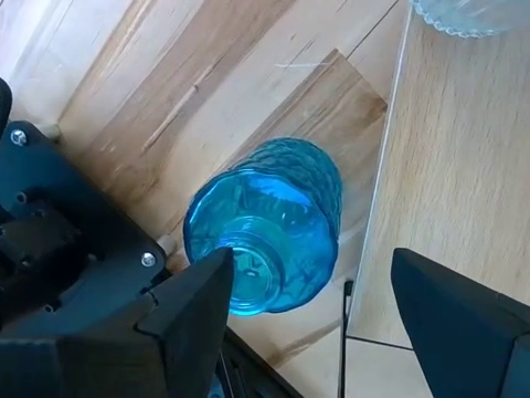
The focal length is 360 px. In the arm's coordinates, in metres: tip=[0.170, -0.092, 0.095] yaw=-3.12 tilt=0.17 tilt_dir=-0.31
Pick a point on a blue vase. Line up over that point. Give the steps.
Blue vase: pixel (265, 239)
Going straight down, the gripper lands at: (322, 239)
Offset right in the picture ≈ -0.019 m
Offset up in the picture ≈ 0.003 m
Picture right, in the arm's axes = (cos(yaw), sin(yaw)) = (cos(-3.12), sin(-3.12)) = (-1.000, -0.022)
Picture up, in the arm's axes = (-sin(yaw), cos(yaw)) = (0.022, -1.000)
Move = offset right × picture right + offset up × picture up = -0.019 × (-1.000, -0.022) + 0.003 × (0.022, -1.000) = (0.019, -0.003) m
New position = tip + move = (0.170, -0.092) + (0.019, -0.003) = (0.189, -0.095) m
Distance to move = √(0.019² + (-0.003)²) = 0.019 m
Lined up already (within 0.02 m)? 0.019 < 0.02, so yes
